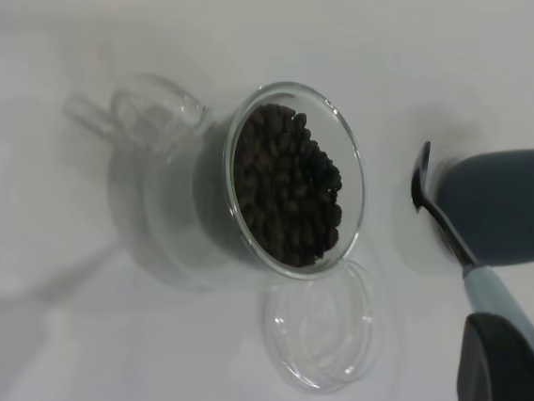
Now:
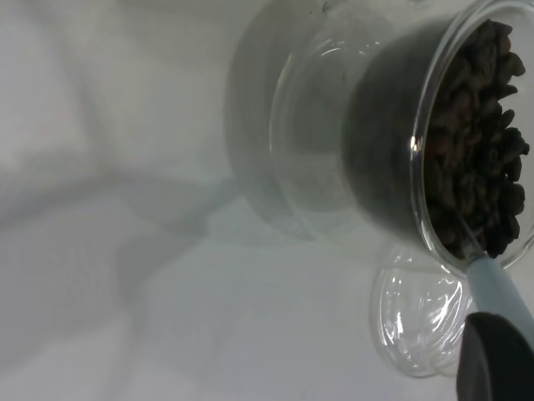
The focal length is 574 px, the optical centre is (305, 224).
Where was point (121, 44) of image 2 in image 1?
out of view
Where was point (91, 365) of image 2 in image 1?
out of view
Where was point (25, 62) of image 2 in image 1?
out of view
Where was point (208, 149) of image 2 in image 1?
[90, 260]
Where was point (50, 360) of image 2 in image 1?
out of view
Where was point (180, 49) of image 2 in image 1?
[46, 194]
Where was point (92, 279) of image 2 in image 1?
[21, 387]
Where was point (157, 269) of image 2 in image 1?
[73, 365]
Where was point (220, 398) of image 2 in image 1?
out of view
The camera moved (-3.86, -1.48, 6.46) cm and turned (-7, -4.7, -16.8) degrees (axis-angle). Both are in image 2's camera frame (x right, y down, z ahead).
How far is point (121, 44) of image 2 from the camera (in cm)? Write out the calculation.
Same point in image 1: out of view, so can't triangulate
Depth by eye ≈ 18.8 cm
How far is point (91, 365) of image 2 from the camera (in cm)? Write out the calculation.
Same point in image 1: out of view, so can't triangulate
Depth by eye ≈ 20.3 cm
